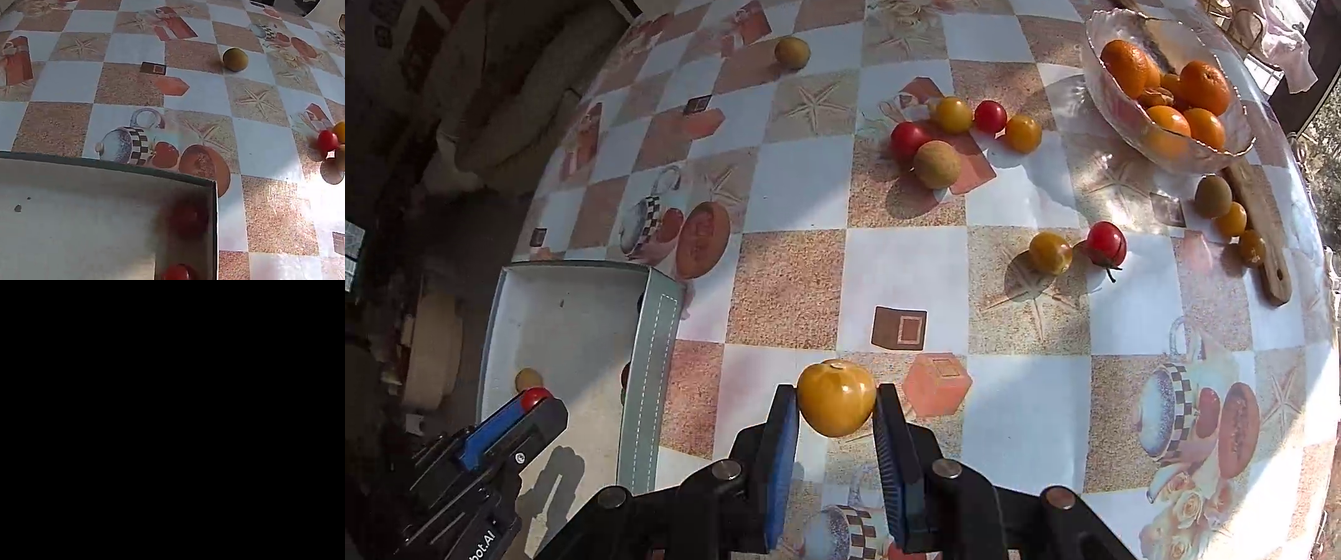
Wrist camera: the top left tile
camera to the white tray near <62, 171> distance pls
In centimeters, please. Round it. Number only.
20

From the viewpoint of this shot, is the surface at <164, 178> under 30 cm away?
Yes.

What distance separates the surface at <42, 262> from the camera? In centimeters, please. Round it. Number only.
17

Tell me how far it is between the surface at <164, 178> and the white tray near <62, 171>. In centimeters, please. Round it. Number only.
7

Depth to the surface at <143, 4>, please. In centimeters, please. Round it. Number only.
43

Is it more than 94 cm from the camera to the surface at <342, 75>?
No.

